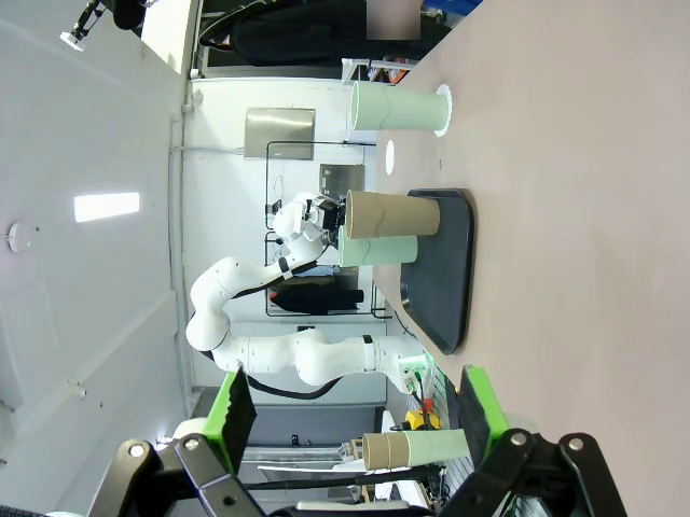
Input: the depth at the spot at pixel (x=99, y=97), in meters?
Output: 2.202 m.
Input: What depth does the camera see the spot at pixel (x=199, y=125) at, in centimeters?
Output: 410.7 cm.
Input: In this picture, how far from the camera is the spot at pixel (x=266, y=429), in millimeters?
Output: 5043 mm.
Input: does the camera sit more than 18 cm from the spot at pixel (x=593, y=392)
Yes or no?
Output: Yes.
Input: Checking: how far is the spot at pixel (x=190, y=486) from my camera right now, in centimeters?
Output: 9.0 cm.
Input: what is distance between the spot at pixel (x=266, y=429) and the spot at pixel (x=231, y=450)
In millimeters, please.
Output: 5504 mm.
